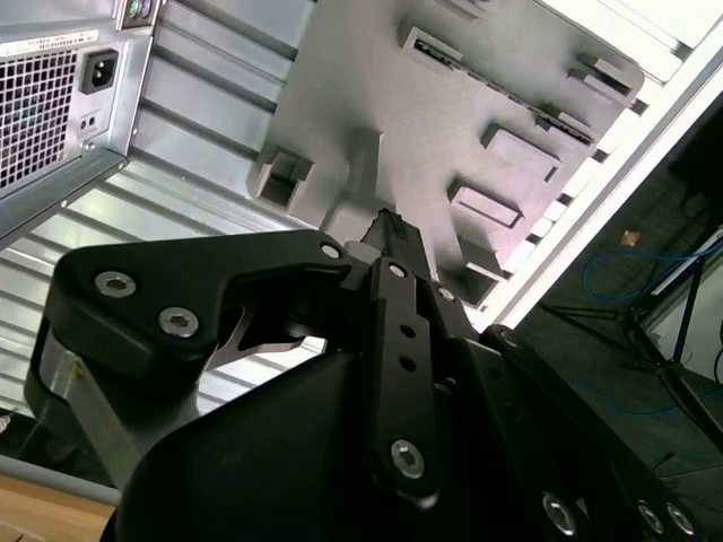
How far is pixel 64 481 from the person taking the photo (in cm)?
86.3

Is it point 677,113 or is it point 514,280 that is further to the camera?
point 514,280

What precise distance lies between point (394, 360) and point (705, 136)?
137.7cm

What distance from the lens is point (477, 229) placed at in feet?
1.185

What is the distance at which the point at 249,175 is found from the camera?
351 mm

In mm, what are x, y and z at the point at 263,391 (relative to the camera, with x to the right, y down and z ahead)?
(-16, 21, 75)

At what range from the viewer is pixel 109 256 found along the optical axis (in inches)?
3.18

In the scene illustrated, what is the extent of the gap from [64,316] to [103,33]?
0.228 metres

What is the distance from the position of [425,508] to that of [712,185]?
1461mm

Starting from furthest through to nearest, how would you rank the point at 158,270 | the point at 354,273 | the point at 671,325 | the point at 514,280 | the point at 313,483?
1. the point at 671,325
2. the point at 514,280
3. the point at 354,273
4. the point at 158,270
5. the point at 313,483

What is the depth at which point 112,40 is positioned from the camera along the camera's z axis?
249 mm

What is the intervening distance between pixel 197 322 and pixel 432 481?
0.046m

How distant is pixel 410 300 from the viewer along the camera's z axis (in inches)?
4.41

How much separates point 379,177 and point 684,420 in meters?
1.915

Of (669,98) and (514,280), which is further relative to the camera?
(514,280)

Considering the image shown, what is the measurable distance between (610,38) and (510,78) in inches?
2.65

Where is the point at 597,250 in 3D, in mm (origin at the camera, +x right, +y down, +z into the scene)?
(689, -50, 1294)

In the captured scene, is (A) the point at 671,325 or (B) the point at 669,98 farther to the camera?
(A) the point at 671,325

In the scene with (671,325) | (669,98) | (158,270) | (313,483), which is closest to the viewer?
(313,483)

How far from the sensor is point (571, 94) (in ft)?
0.997

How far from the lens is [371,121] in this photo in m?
0.319

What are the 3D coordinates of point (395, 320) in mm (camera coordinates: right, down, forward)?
(8, 12, 98)

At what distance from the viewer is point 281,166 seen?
33.0 centimetres
